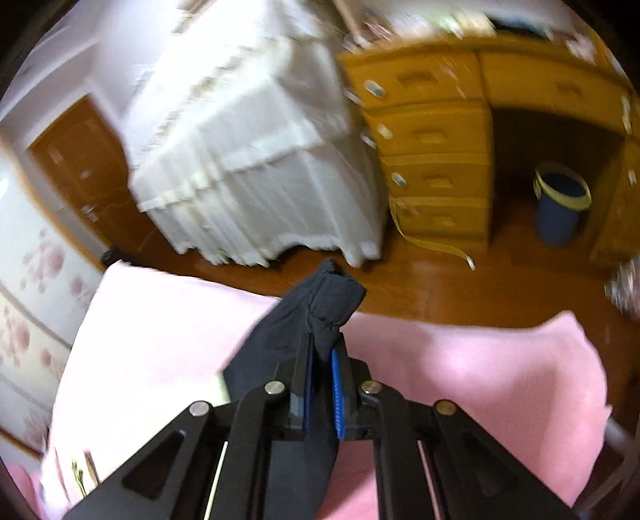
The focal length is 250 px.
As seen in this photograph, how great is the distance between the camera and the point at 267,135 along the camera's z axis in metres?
0.556

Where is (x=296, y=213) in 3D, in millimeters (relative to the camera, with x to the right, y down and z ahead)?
(-80, -198, 785)

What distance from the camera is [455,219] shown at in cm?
65.5

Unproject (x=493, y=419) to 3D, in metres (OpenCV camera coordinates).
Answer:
(0.157, 0.133, 0.150)

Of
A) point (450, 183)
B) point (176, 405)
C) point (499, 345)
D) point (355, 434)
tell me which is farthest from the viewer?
point (450, 183)

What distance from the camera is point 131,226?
5.779 ft

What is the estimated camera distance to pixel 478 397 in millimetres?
169

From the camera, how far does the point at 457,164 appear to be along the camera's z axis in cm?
51.5

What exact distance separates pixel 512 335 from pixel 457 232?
1.952 feet

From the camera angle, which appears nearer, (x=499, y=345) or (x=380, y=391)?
(x=380, y=391)

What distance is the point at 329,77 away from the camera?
0.483 metres

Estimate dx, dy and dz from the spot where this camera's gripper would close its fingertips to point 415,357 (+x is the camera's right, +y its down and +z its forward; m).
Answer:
(0.088, 0.041, 0.077)

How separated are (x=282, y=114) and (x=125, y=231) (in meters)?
2.117

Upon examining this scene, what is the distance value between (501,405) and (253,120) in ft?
2.364

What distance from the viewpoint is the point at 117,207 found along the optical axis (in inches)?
63.60

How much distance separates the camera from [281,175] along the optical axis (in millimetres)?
658

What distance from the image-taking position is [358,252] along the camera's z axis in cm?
80.2

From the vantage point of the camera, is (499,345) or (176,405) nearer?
(499,345)

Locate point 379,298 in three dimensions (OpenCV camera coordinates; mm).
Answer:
(182, 78, 741)

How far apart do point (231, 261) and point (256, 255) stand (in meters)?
0.287

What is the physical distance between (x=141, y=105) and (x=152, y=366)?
1154 millimetres

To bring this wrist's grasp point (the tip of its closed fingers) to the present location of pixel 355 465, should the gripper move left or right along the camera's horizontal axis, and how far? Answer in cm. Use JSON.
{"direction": "right", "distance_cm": 3.1}

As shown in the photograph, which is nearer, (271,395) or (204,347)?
(271,395)

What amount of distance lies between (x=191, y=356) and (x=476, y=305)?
0.694 metres

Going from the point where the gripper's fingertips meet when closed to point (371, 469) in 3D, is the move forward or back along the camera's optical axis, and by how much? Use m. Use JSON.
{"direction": "forward", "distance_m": 0.035}

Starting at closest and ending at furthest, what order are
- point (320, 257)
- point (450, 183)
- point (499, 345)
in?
point (499, 345), point (450, 183), point (320, 257)

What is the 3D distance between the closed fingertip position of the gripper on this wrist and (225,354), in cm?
24.0
